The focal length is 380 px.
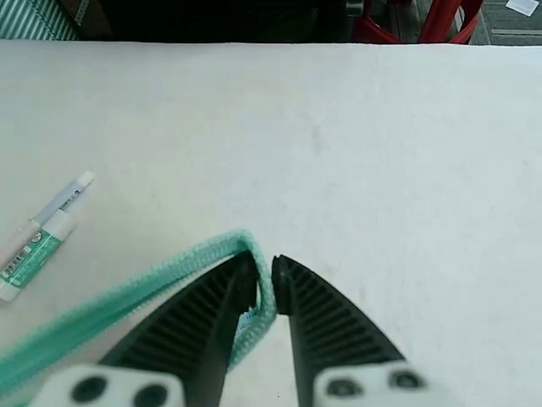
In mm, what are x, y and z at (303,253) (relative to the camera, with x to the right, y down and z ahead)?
(19, 41, 318)

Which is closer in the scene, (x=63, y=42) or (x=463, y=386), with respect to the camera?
(x=463, y=386)

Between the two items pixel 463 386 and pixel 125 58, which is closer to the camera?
pixel 463 386

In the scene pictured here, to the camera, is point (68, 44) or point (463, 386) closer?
point (463, 386)

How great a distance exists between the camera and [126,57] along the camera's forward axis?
39.2 cm

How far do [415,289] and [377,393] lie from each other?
0.25 metres

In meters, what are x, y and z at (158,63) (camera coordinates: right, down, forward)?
(-0.123, -0.143, 0.389)

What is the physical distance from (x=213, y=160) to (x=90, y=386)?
0.29m

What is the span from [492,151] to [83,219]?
0.37 m

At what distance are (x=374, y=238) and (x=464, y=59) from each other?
0.681 ft

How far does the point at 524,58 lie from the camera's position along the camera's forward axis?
378 mm

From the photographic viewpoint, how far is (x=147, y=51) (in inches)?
15.51

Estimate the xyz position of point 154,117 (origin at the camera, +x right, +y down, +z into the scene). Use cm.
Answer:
(-12.1, -8.3, 36.8)

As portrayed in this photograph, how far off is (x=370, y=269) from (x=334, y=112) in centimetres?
15.1

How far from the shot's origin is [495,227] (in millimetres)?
322

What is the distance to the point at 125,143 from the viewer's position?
0.36 metres

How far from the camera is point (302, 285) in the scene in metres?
0.12

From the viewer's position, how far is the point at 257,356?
29.2 centimetres

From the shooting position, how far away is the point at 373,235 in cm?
32.2

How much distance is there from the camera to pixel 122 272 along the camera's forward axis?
1.042ft

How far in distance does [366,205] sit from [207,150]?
0.15 metres
